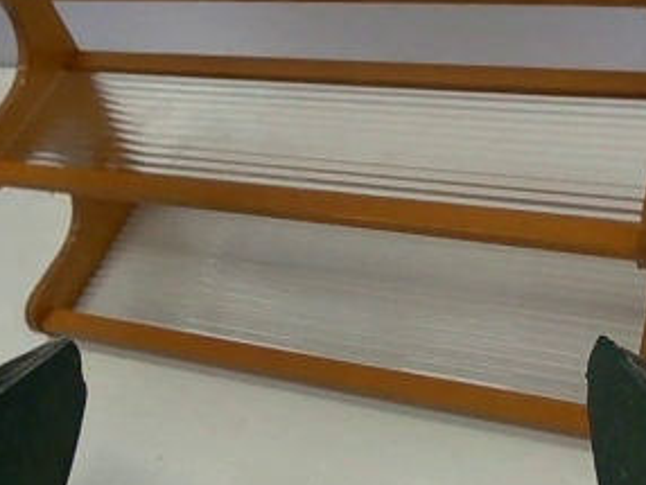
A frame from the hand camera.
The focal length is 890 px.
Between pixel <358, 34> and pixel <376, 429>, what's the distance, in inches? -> 15 inches
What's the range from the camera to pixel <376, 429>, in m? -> About 0.62 metres from the camera.
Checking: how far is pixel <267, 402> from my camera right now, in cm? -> Depth: 66 centimetres.
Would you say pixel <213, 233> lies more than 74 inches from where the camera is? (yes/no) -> No
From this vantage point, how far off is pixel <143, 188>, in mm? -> The camera is 602 millimetres from pixel <143, 188>.
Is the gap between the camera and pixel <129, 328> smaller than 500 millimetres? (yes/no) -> No
